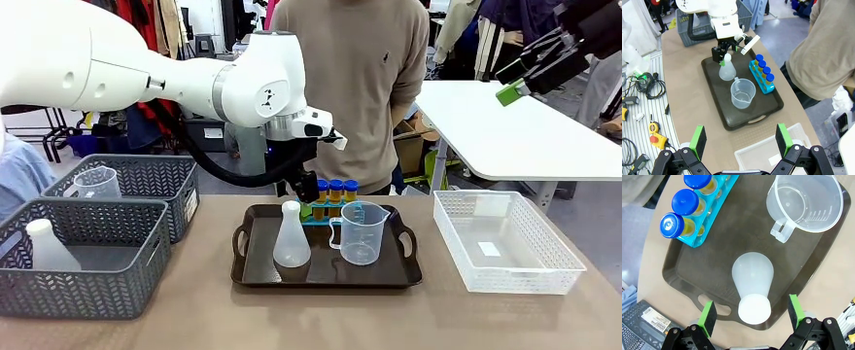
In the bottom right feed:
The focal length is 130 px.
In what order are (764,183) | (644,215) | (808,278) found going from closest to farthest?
1. (764,183)
2. (808,278)
3. (644,215)

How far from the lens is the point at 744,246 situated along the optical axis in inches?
10.36

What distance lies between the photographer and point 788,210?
23.3 cm

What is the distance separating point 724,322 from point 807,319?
28.6cm

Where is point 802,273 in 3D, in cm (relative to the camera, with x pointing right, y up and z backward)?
(13.6, -1.9, -26.2)

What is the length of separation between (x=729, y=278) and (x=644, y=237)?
1464mm

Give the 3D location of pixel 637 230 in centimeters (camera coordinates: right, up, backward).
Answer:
(-122.3, 41.0, -120.7)

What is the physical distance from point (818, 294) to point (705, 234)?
0.301 meters

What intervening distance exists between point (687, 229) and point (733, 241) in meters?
0.104

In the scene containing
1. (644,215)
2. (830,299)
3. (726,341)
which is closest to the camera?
(830,299)

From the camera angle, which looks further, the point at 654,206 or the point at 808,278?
the point at 654,206

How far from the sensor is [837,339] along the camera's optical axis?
61 millimetres

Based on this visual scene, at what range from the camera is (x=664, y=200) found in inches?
9.70

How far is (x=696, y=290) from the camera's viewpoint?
0.299 meters

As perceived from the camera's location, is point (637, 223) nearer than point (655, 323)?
No

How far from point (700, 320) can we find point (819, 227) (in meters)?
0.170

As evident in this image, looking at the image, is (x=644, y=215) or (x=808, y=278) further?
(x=644, y=215)

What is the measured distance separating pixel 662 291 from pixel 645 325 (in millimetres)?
112

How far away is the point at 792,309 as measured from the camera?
0.374 feet

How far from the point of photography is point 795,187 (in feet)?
0.712

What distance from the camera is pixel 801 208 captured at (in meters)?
0.229

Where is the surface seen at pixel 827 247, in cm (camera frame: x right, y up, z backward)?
(17.7, 3.5, -22.6)

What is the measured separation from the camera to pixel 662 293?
1.063 feet
